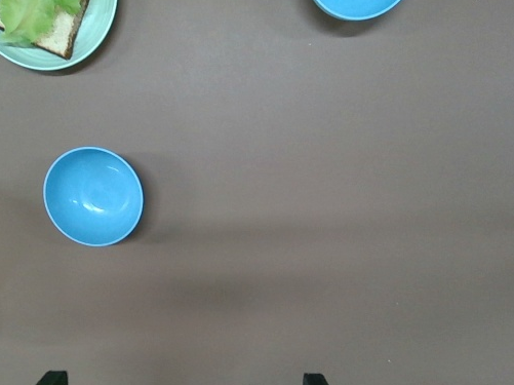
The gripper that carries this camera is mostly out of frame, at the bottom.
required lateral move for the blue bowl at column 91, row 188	Left.
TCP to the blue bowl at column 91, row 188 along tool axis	0.410 m.
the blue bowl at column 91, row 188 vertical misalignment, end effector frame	0.088 m up.
